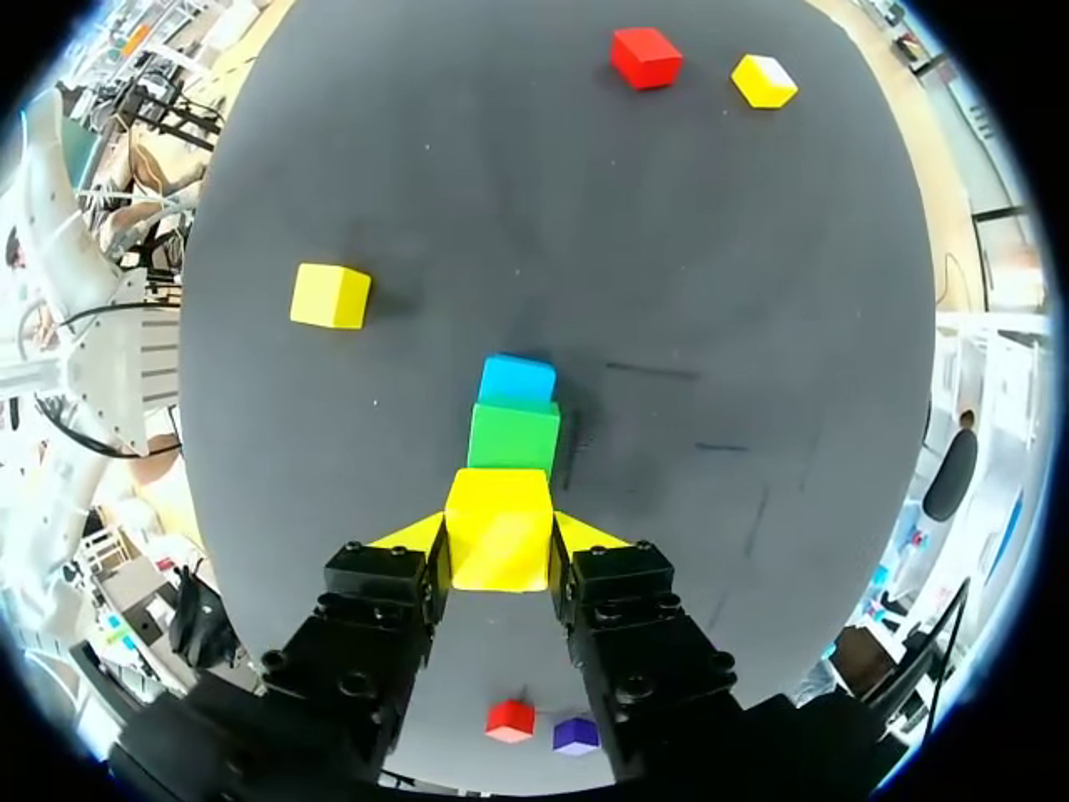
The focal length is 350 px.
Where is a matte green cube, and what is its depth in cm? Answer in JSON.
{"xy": [513, 435], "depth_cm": 12.2}
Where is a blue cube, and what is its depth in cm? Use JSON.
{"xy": [510, 376], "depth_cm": 14.8}
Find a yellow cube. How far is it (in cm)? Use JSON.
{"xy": [328, 291], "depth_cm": 15.2}
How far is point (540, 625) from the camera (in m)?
0.198
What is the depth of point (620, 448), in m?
0.177
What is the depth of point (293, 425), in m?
0.199
